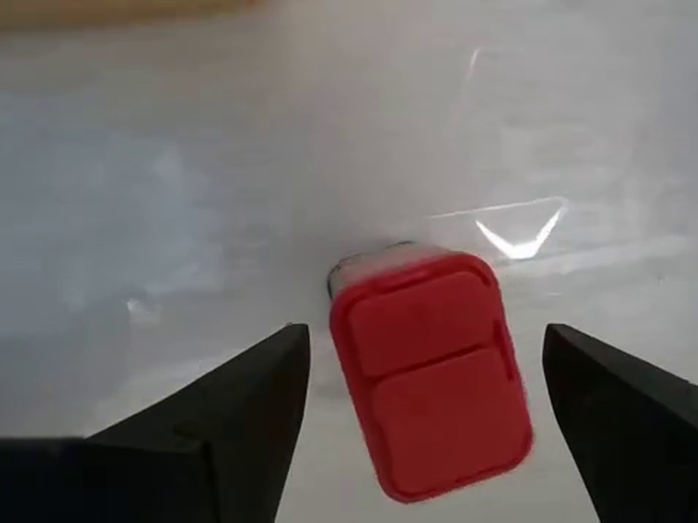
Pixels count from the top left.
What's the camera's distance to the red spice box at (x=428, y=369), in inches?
4.9 in
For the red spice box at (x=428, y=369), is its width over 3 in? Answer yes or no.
No
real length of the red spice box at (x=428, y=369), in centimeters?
6.3 cm
